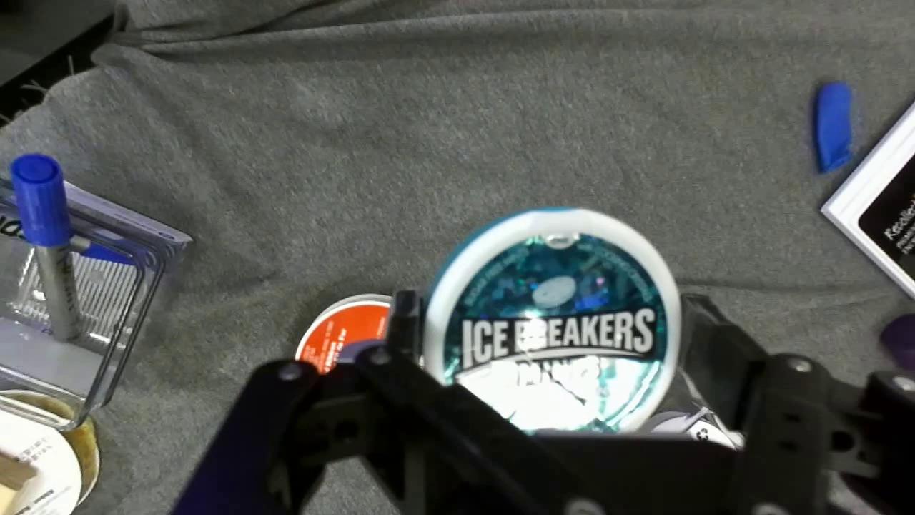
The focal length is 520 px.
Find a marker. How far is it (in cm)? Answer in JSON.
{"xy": [50, 246], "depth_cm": 24.1}
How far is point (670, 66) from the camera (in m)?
0.370
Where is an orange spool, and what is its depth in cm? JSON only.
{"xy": [335, 334], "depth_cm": 35.6}
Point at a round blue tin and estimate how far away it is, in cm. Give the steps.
Pixel: (554, 290)
Endpoints: (426, 316), (679, 322)
Size in the image = √((679 − 426)² + (322 − 316)²) = 253 px
True size ≈ 7.7 cm
Distance from the camera = focal length × true size ÷ size in the image = 520 × 7.7 ÷ 253 = 15.8 cm
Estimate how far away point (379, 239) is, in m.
0.372
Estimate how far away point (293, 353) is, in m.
0.379
